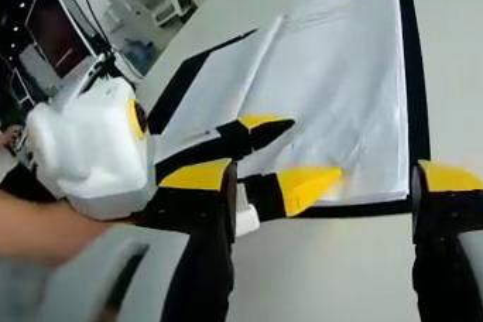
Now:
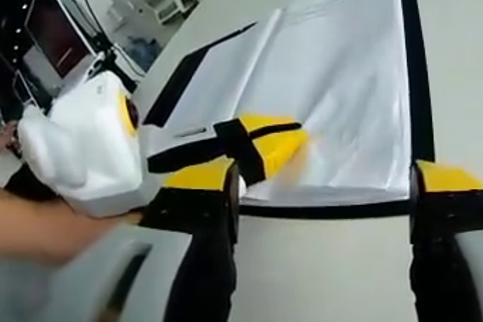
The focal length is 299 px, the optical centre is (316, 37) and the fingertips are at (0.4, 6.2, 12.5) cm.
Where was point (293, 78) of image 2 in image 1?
[294, 84]
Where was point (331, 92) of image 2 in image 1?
[332, 98]
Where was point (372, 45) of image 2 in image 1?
[371, 54]
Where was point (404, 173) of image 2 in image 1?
[404, 175]
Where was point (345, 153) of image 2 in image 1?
[346, 156]
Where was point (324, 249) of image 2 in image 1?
[325, 248]
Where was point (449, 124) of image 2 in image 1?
[447, 128]
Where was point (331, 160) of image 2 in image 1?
[332, 162]
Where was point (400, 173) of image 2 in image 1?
[400, 175]
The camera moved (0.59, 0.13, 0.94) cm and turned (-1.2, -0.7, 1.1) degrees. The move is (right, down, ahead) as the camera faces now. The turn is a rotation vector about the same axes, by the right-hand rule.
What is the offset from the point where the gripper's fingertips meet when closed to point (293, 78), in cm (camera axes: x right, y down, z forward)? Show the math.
Match in image 1: (294, 84)
Lens distortion: small
Without the rotation = (294, 84) rotated by (1.2, 0.7, -1.1) degrees = (299, 78)
Disparity in x = 299 - 293 = 6 px, too small to triangulate
Depth by eye ≈ 29.7 cm
Right of the camera = (x - centre x) * depth / focal length = (293 - 316) * 29.7 / 299 = -2.3 cm
Down from the camera = (y - centre y) * depth / focal length = (78 - 37) * 29.7 / 299 = 4.1 cm
Offset = (right, down, depth) - fingertips = (-2.3, 4.1, 29.7) - (0.4, 6.2, 12.5) = (-2.7, -2.1, 17.2) cm
Between the fingers? no
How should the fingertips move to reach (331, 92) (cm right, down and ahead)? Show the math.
Match in image 1: (332, 98)
Lens distortion: small
Without the rotation = (332, 98) rotated by (1.2, 0.7, -1.1) degrees = (337, 91)
Disparity in x = 337 - 331 = 6 px, too small to triangulate
Depth by eye ≈ 25.0 cm
Right of the camera = (x - centre x) * depth / focal length = (331 - 316) * 25.0 / 299 = 1.3 cm
Down from the camera = (y - centre y) * depth / focal length = (92 - 37) * 25.0 / 299 = 4.6 cm
Offset = (right, down, depth) - fingertips = (1.3, 4.6, 25.0) - (0.4, 6.2, 12.5) = (0.9, -1.6, 12.5) cm
Between the fingers? no
